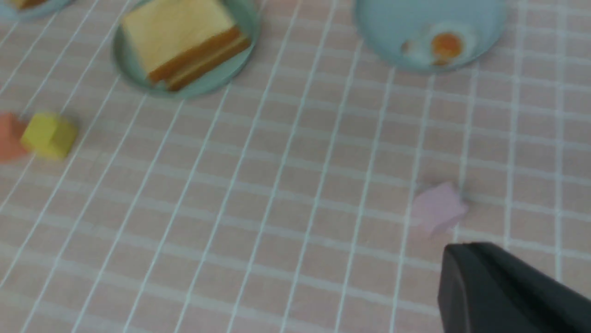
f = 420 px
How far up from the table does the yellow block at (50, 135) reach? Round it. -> 4 centimetres
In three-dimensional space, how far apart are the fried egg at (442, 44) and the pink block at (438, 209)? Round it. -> 23 centimetres
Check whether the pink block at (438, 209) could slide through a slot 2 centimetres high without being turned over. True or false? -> false
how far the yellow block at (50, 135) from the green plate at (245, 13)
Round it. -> 28 centimetres
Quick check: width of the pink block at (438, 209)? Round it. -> 4 centimetres
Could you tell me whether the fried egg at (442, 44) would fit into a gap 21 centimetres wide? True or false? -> true
